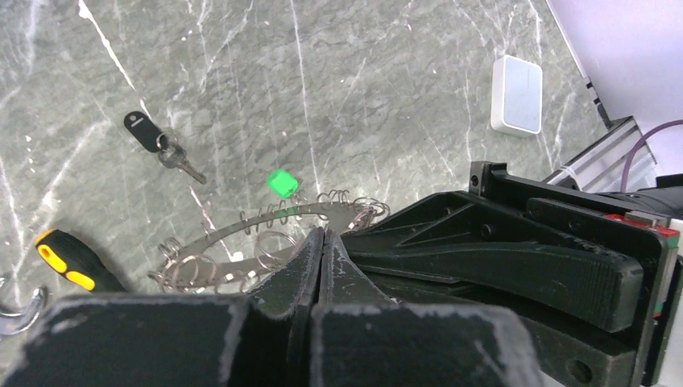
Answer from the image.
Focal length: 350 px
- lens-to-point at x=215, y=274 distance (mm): 355
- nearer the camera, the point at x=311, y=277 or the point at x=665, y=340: point at x=311, y=277
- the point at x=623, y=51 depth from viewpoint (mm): 538
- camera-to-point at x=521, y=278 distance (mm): 126
